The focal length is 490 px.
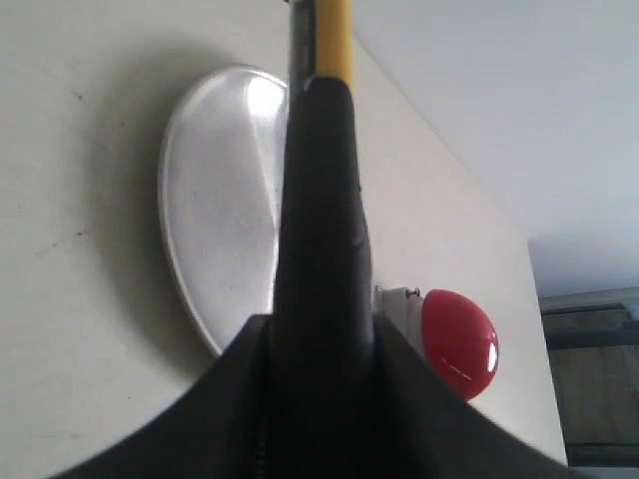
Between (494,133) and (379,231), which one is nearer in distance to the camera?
(379,231)

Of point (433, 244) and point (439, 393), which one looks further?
point (433, 244)

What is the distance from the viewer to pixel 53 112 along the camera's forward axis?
0.675 ft

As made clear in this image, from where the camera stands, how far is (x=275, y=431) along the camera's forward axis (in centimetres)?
8.8

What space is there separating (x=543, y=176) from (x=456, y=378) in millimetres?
524

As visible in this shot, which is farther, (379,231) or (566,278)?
(566,278)

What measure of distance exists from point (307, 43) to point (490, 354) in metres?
0.34

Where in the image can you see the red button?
(459,339)

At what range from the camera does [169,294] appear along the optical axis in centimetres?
23.3

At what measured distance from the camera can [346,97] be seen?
119 mm

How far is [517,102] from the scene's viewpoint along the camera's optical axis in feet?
2.04

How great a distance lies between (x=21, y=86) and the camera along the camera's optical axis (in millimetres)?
197

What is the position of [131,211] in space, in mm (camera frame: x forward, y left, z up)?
(226, 85, 3)

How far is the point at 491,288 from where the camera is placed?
72.9 centimetres

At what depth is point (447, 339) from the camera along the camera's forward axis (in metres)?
0.38

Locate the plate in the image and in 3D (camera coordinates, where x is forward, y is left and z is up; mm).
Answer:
(215, 200), at (273, 57, 10)

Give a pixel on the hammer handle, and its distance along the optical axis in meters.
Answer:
(321, 200), 0.103 meters

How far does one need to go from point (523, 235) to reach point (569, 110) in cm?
43.6

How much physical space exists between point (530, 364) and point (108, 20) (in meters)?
0.82

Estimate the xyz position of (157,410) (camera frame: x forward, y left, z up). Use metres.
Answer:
(0.213, 0.069, -0.083)
